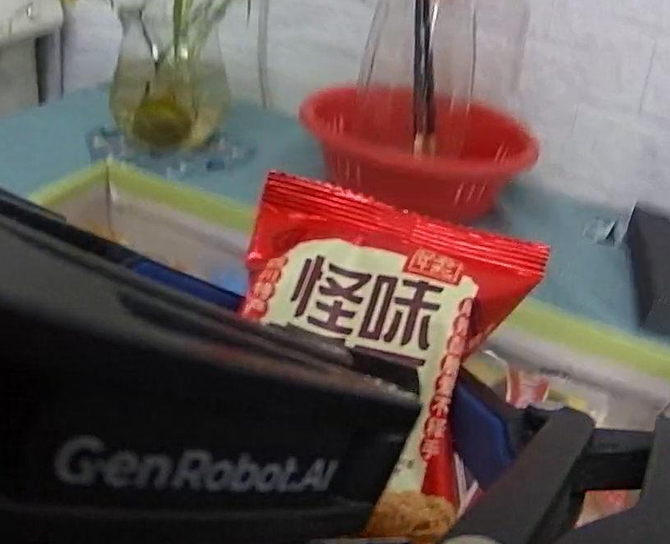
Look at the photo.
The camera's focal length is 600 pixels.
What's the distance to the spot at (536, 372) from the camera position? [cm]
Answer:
about 23.0 cm
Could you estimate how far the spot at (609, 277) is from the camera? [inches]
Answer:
about 16.8 in
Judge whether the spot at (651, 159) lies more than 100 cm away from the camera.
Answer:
no
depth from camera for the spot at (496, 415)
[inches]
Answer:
about 4.6 in
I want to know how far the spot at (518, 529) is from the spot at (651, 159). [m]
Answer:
about 0.525 m
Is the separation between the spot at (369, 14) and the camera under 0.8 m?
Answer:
yes
